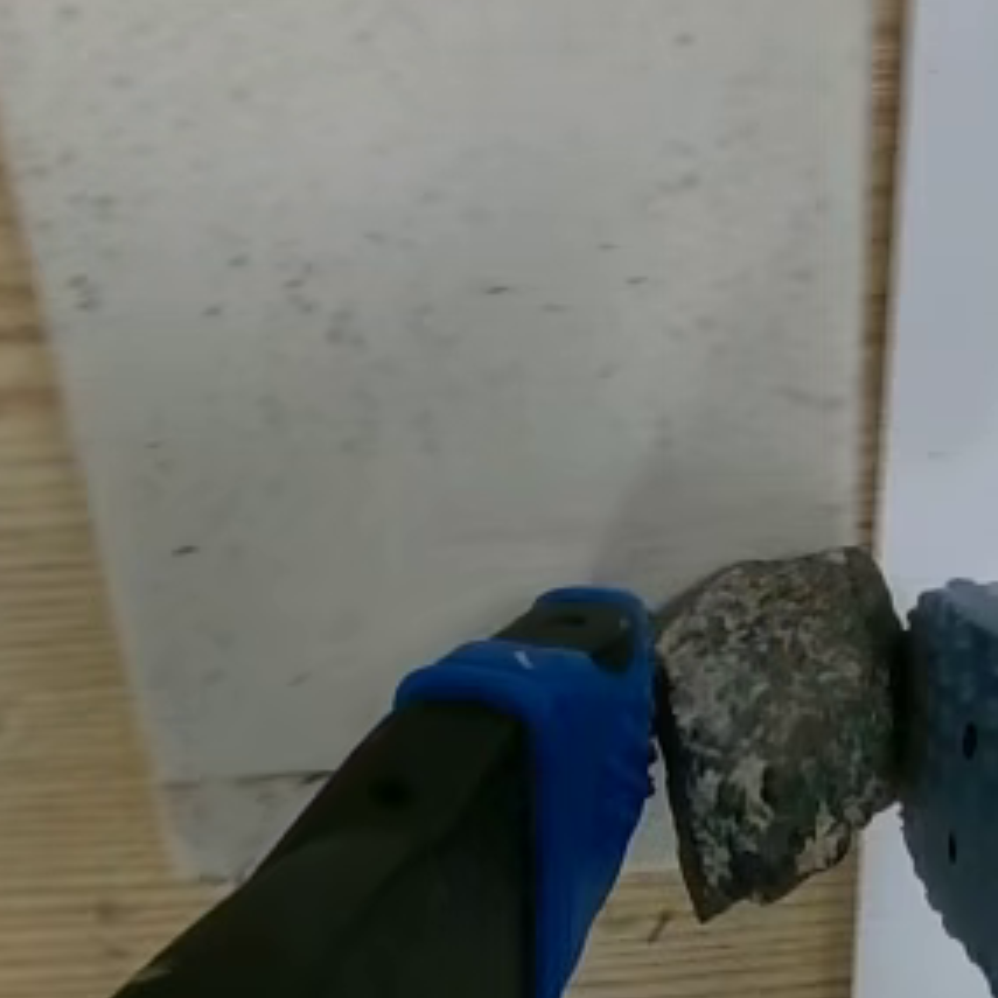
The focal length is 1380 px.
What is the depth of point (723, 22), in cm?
9.4
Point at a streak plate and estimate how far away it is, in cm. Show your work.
Position in the image: (439, 320)
Edges: (54, 334), (859, 334)
Size in pixels = 859 - 54 = 805 px
True size ~ 5.9 cm
Distance from the camera = focal length * true size / size in pixels = 1380 * 5.9 / 805 = 10.1 cm
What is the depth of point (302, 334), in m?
0.10
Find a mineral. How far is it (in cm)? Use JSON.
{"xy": [768, 709], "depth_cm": 12.8}
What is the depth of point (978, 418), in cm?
12.2
